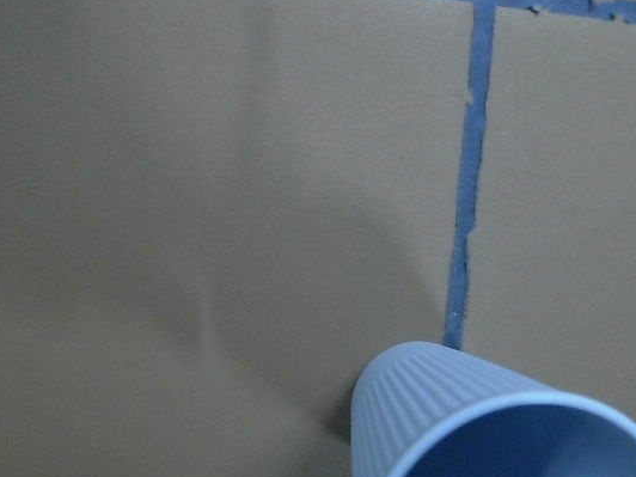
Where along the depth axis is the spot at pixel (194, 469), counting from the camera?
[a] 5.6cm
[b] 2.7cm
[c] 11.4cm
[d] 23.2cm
d
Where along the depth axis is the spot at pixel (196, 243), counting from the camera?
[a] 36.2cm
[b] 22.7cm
b
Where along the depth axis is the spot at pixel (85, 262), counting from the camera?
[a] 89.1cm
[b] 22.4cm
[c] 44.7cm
b
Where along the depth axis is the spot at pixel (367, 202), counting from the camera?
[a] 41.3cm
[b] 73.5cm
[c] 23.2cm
c
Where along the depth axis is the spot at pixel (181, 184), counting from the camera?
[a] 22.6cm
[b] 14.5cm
a
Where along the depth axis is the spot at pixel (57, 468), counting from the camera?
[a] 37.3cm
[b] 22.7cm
b
